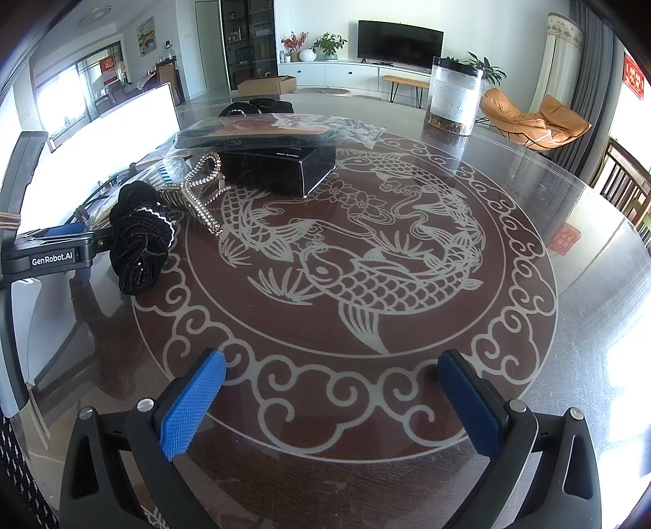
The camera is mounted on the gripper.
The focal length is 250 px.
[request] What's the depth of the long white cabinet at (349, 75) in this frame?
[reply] That's 199.1 cm.
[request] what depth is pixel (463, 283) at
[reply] Pixel (463, 283) sits about 14.0 cm away.
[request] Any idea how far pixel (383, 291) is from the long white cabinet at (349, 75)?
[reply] Roughly 284.6 cm in a straight line.
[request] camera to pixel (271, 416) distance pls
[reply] About 9.9 cm.
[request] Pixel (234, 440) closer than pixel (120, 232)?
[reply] Yes
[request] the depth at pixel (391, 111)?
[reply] That's 34.4 cm.
